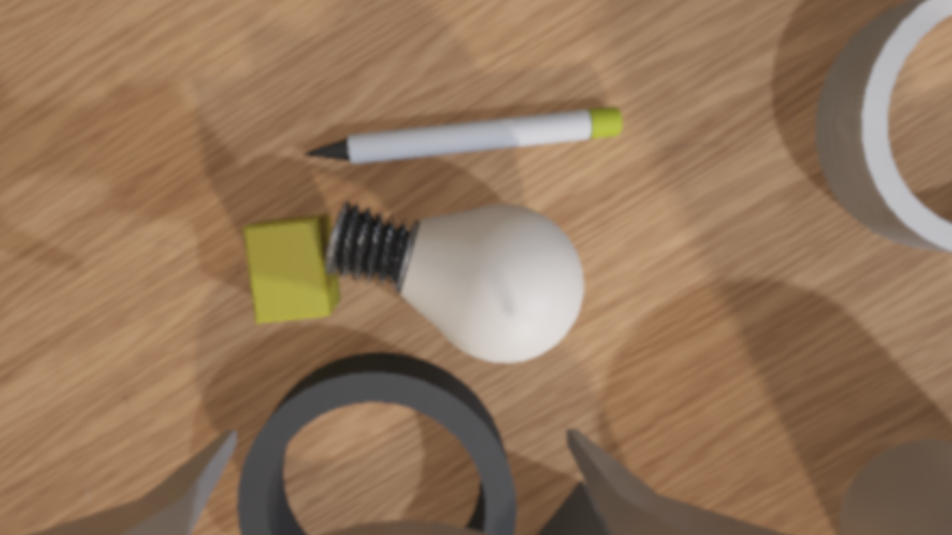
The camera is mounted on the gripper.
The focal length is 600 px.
To line the gripper up with the bulb at (471, 273), it should move 2 cm to the right and 4 cm up.
The left-right offset of the block at (291, 267) with respect to the end effector is 4 cm to the left.
Measured along the approach axis, the fingertips are short of the roll of tape at (366, 385) by 5 cm.
To point right at the pen at (473, 136), I need to shift 3 cm to the right and 8 cm up.
Depth-wise, along the approach, the block at (291, 267) lies in front of the fingers by 4 cm.
The forward distance from the fingertips along the approach axis to the spot at (93, 413) is 7 cm.
Along the tool axis, the bulb at (471, 273) sits beyond the tool tip by 2 cm.
